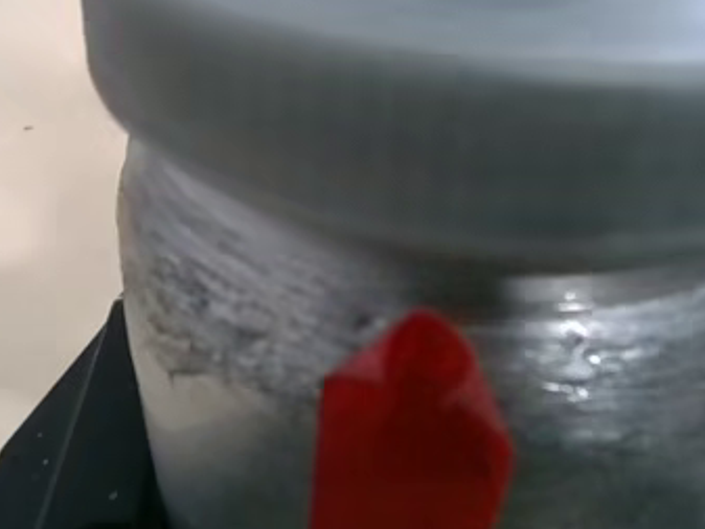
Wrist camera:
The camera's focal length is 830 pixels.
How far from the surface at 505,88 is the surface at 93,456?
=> Roughly 4.1 cm in a straight line.
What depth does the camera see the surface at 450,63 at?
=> About 5.6 cm from the camera.
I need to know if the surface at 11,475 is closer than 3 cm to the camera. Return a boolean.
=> False
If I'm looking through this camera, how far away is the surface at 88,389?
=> Depth: 6.9 cm.
